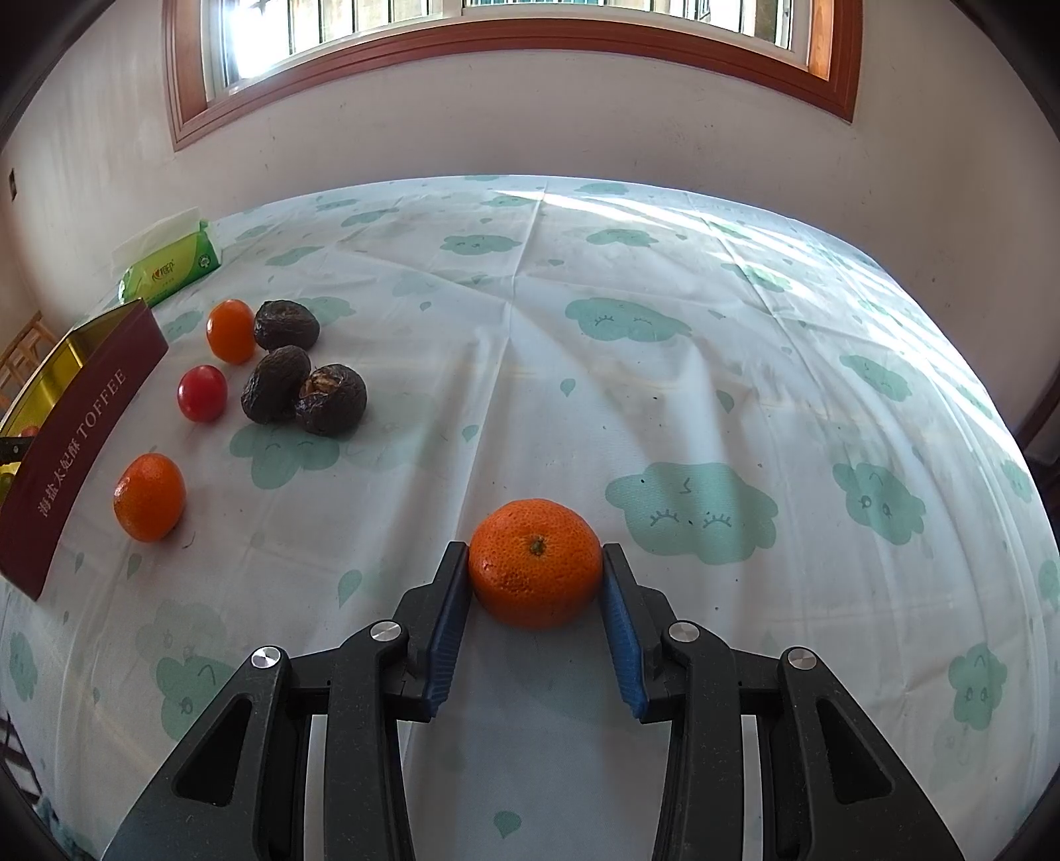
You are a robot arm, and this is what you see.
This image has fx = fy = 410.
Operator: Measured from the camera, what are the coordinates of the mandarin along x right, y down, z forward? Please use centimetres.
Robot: [0.1, 2.9, 10.1]
